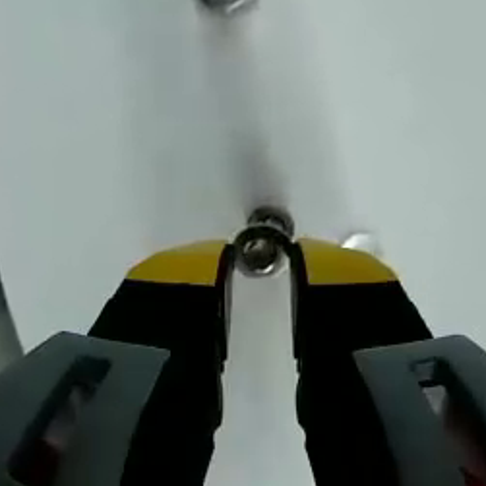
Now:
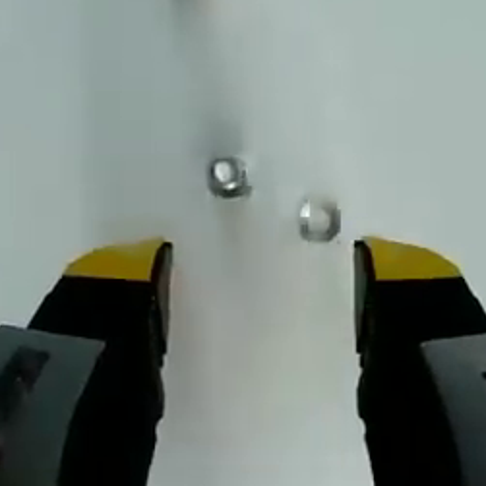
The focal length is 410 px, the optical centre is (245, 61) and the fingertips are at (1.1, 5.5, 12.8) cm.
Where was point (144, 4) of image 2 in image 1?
[175, 33]
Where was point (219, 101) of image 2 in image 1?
[255, 131]
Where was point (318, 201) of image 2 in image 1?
[352, 219]
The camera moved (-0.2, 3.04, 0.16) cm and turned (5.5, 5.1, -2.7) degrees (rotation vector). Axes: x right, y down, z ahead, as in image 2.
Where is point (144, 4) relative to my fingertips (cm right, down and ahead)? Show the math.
Match in image 1: (175, 33)
Lens distortion: small
Corrected for the turn = (175, 33) rotated by (-5.5, -5.1, 2.7) degrees = (137, 68)
Disparity in y = 68 - 4 = 64 px
Pixels from centre = 68 - 61 = 7 px
Depth = (focal length * move down - pixels from centre * move ahead) / disparity = (410 * 3.04 - 7 * 0.16) / 64 = (1246.4 - 1.12) / 64 = 1245.28 / 64 = 19.5 cm
Right of the camera ≈ -5.0 cm
Down from the camera ≈ -2.8 cm
From the fingertips = (right, down, depth) - fingertips = (-5.0, -2.8, 19.5) - (1.1, 5.5, 12.8) = (-6.1, -8.3, 6.7) cm
Between the fingers? no
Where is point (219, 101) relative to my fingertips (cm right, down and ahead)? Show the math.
Match in image 1: (255, 131)
Lens distortion: small
Corrected for the turn = (255, 131) rotated by (-5.5, -5.1, 2.7) degrees = (214, 172)
Disparity in y = 172 - 101 = 71 px
Pixels from centre = 172 - 61 = 111 px
Depth = (focal length * move down - pixels from centre * move ahead) / disparity = (410 * 3.04 - 111 * 0.16) / 71 = (1246.4 - 17.76) / 71 = 1228.64 / 71 = 17.3 cm
Right of the camera = (x - centre x) * depth / focal length = (219 - 245) * 17.3 / 410 = -1.1 cm
Down from the camera = (y - centre y) * depth / focal length = (101 - 61) * 17.3 / 410 = 1.7 cm
From the fingertips = (right, down, depth) - fingertips = (-1.1, 1.7, 17.3) - (1.1, 5.5, 12.8) = (-2.2, -3.8, 4.5) cm
Between the fingers? no
